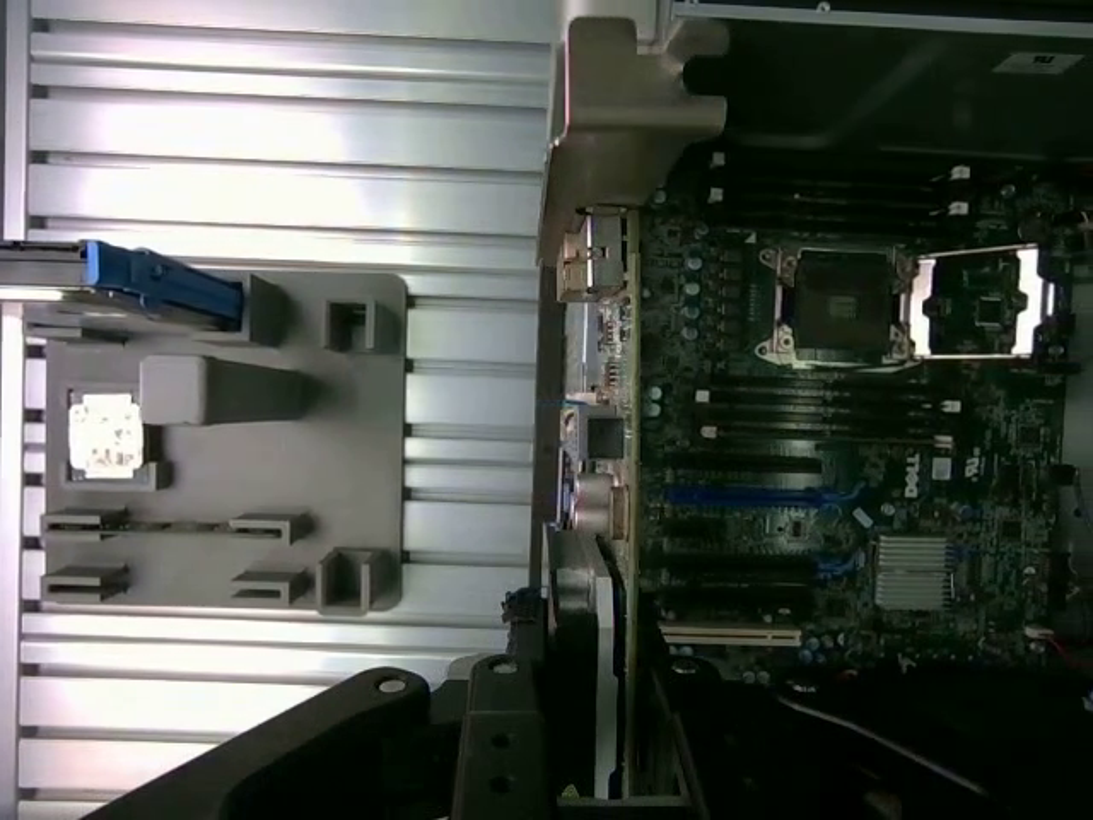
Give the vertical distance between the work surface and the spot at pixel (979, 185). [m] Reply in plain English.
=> It's 0.016 m up.
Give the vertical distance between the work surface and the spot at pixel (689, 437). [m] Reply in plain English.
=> It's 0.015 m up.
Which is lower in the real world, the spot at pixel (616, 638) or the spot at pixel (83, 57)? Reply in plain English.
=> The spot at pixel (83, 57) is lower.
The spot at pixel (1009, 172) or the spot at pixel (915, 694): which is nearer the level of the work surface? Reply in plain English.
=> It's the spot at pixel (1009, 172).
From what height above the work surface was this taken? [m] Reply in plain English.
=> The camera is at 0.415 m.
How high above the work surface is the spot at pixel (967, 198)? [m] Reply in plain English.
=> It's 0.023 m up.
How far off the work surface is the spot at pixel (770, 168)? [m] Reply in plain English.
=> Its height is 0.016 m.
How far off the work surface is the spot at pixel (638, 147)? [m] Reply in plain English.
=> It's 0.301 m up.
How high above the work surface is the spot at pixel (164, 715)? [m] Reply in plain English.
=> It's 0.000 m up.
